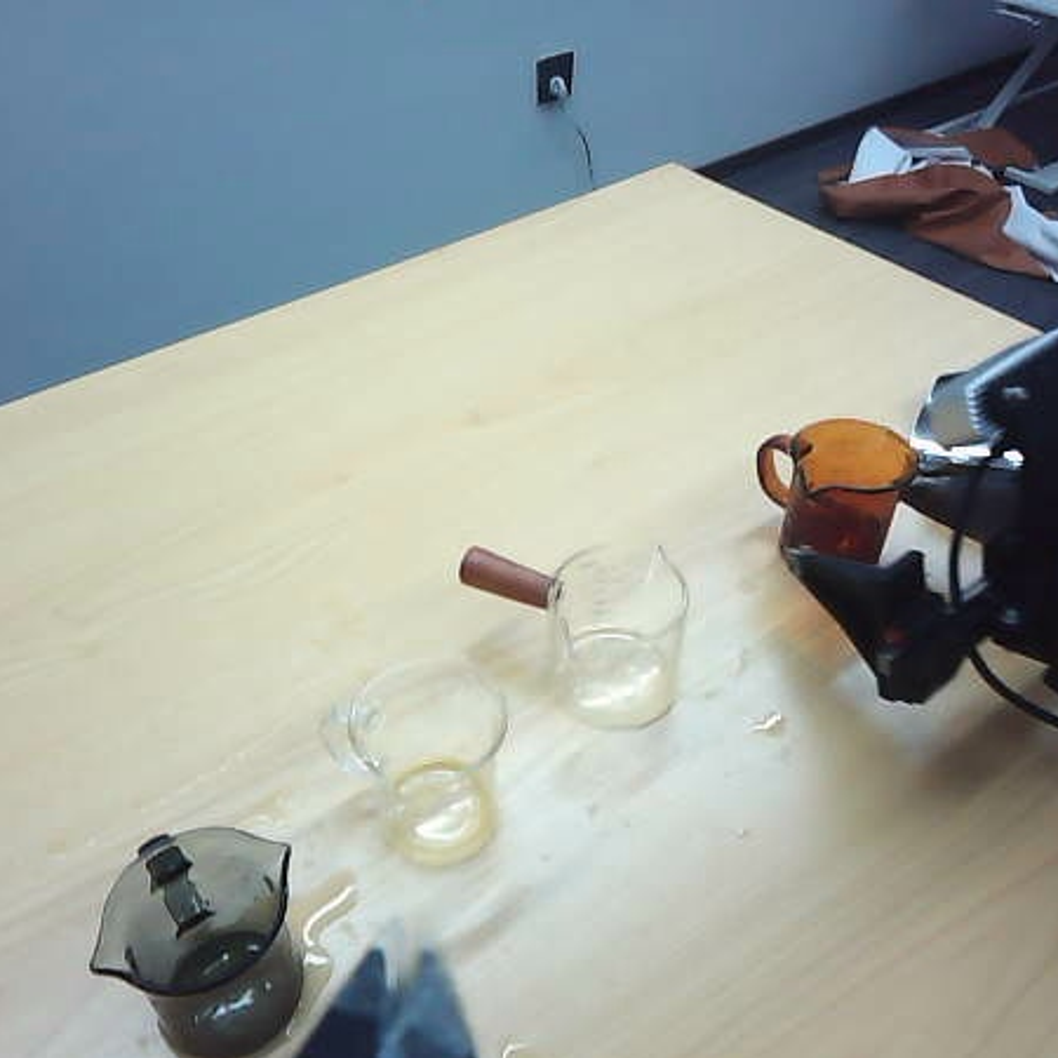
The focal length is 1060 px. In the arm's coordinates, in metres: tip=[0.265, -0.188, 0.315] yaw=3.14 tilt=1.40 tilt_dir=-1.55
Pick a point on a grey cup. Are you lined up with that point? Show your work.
Grey cup: pixel (201, 943)
Spot straight below the gripper: below the picture
Offset right in the picture ≈ -0.125 m
Offset up in the picture ≈ 0.169 m
Picture right, in the arm's axes = (cos(yaw), sin(yaw)) = (cos(3.14), sin(3.14)) = (-1.000, 0.002)
Picture up, in the arm's axes = (-sin(yaw), cos(yaw)) = (-0.002, -1.000)
Move = offset right × picture right + offset up × picture up = -0.125 × (-1.000, 0.002) + 0.169 × (-0.002, -1.000) = (0.125, -0.169) m
Target = tip + move = (0.265, -0.188) + (0.125, -0.169) = (0.390, -0.357) m
Length of the move = √(0.125² + (-0.169)²) = 0.210 m
Lined up (within 0.02 m)? 0.210 ≥ 0.02, so no
